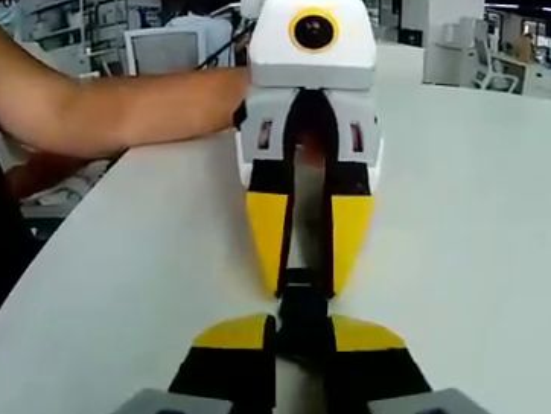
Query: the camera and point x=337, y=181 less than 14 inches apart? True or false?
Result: true
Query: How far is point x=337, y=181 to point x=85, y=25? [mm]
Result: 5536 millimetres
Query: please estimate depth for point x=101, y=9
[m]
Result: 3.998 metres
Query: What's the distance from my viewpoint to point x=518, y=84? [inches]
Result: 89.6 inches
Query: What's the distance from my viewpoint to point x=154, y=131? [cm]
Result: 32.4 centimetres
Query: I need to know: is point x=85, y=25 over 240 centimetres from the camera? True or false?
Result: true
